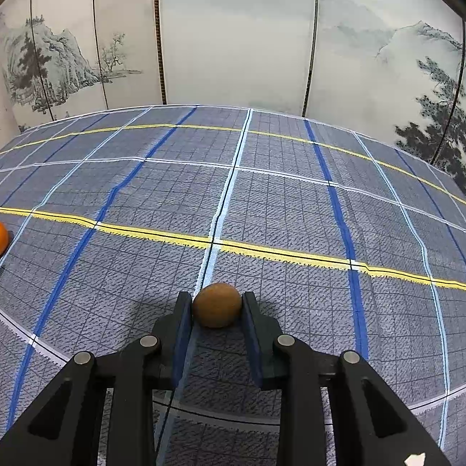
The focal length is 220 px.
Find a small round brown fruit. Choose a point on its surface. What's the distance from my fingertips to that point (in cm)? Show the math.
Where the fingertips would meet: at (215, 303), depth ≈ 12.9 cm
Small round brown fruit: at (217, 309), depth ≈ 10.5 cm
Forward = object depth - fingertip depth = 10.5 - 12.9 = -2.4 cm
Right of the fingertips ≈ 0.1 cm
Down from the fingertips ≈ -0.4 cm
Distance = √(forward² + right² + down²) = √((-2.4)² + 0.1² + (-0.4)²) = 2.4 cm
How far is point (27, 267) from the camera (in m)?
0.141
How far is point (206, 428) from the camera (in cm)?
8.2
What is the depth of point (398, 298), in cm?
12.1
